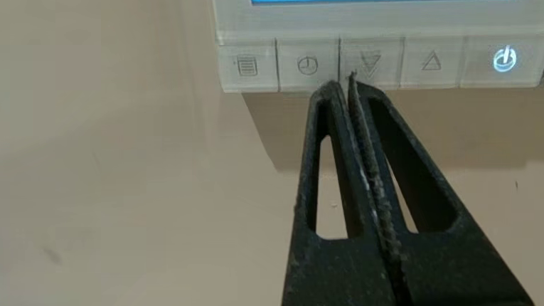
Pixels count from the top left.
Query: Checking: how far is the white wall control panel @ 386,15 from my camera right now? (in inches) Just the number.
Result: 4.0
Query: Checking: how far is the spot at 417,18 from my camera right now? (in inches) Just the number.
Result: 4.0
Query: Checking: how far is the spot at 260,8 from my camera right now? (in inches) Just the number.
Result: 4.0
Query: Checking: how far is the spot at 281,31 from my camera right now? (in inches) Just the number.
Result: 4.2
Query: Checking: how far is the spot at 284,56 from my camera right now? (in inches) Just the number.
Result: 4.3
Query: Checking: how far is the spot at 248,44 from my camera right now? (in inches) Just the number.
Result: 4.3
